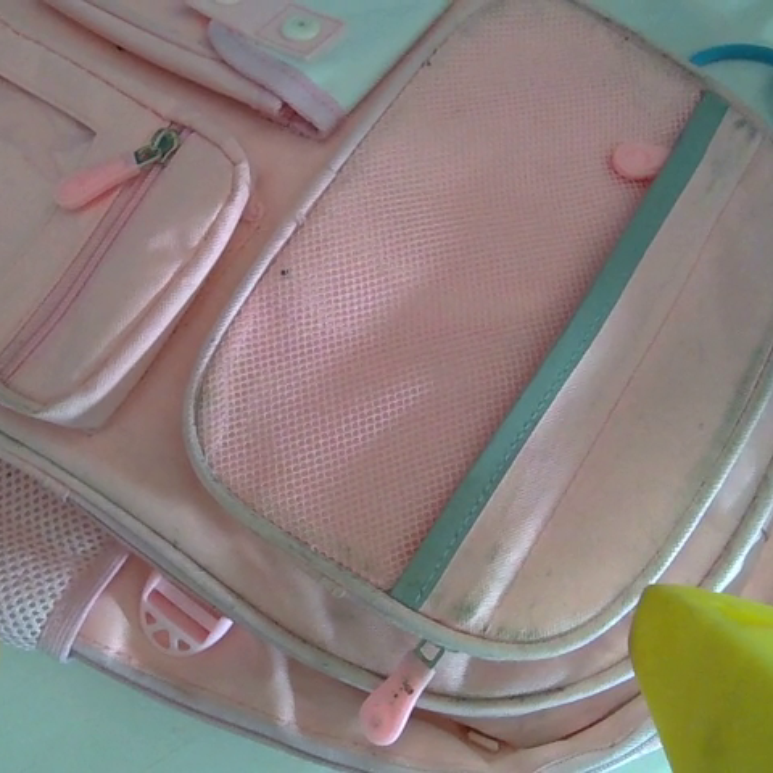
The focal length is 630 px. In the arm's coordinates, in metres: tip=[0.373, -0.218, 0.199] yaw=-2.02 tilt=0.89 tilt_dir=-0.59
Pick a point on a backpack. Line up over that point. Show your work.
Backpack: at (461, 322)
Spot straight below the gripper: (250, 638)
Offset right in the picture ≈ 0.059 m
Offset up in the picture ≈ 0.091 m
Picture right, in the arm's axes = (cos(yaw), sin(yaw)) = (cos(-2.02), sin(-2.02)) = (-0.434, -0.901)
Picture up, in the arm's axes = (-sin(yaw), cos(yaw)) = (0.901, -0.434)
Move = offset right × picture right + offset up × picture up = 0.059 × (-0.434, -0.901) + 0.091 × (0.901, -0.434) = (0.056, -0.093) m
Target = tip + move = (0.373, -0.218) + (0.056, -0.093) = (0.429, -0.311) m
Distance to move = √(0.056² + (-0.093)²) = 0.109 m
Lined up already (within 0.02 m)? 0.109 ≥ 0.02, so no
